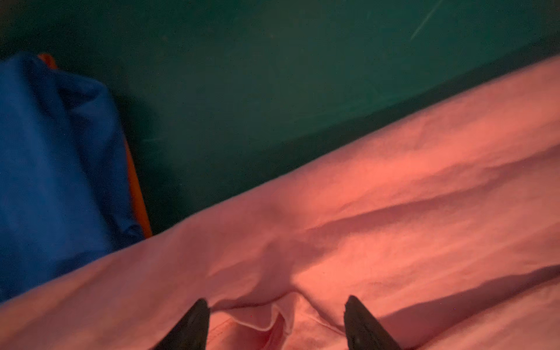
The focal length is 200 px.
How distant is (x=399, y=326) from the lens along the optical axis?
137 mm

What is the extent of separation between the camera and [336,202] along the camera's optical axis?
12.5 centimetres

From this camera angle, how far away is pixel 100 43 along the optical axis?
128 millimetres

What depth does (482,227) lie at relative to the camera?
0.400ft

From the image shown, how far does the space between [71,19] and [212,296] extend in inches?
7.51

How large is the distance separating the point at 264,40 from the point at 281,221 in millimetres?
107

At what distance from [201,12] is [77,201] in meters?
0.123

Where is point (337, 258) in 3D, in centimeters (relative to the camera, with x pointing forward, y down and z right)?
(12.5, 4.5, 3.8)

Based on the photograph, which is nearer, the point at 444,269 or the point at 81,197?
the point at 81,197

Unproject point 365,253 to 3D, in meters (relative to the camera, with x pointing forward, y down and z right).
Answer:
(0.126, 0.043, 0.057)

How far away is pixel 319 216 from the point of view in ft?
0.416

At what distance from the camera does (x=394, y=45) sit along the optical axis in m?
0.118

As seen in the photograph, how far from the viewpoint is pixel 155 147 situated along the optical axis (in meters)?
0.137

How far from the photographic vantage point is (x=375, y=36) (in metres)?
0.118

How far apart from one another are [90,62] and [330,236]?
192 millimetres

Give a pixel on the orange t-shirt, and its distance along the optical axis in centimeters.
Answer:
(133, 181), 12.4 centimeters

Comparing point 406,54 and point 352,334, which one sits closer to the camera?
point 352,334

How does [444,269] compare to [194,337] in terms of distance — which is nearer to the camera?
[194,337]
